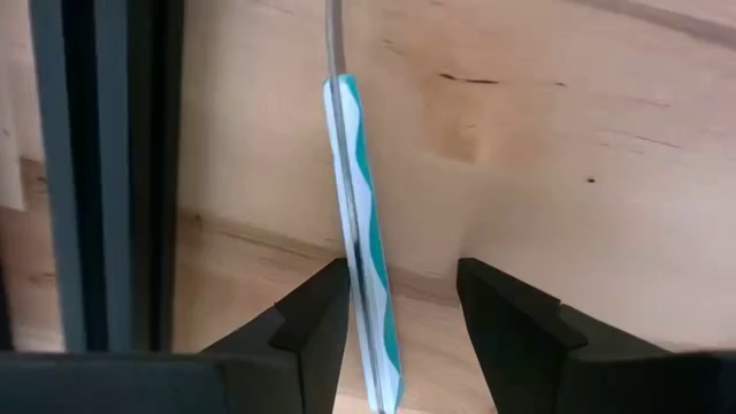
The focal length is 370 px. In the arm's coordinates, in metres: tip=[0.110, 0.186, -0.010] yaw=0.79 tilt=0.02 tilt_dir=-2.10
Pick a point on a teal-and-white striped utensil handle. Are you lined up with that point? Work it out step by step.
Teal-and-white striped utensil handle: pixel (359, 207)
Where the gripper would land: (405, 275)
Gap right in the picture ~ -0.013 m
Gap up in the picture ~ 0.022 m
Picture right, in the arm's axes = (cos(yaw), sin(yaw)) = (cos(0.79), sin(0.79)) = (0.704, 0.710)
Picture up, in the arm's axes = (-sin(yaw), cos(yaw)) = (-0.710, 0.704)
Move = gap right * picture right + gap up * picture up = -0.013 * (0.704, 0.710) + 0.022 * (-0.710, 0.704) = (-0.025, 0.006) m
Target = tip + move = (0.110, 0.186) + (-0.025, 0.006) = (0.085, 0.192) m
Length of the move = sqrt((-0.025)**2 + 0.006**2) = 0.026 m
Lined up (within 0.02 m)? 0.026 >= 0.02, so no
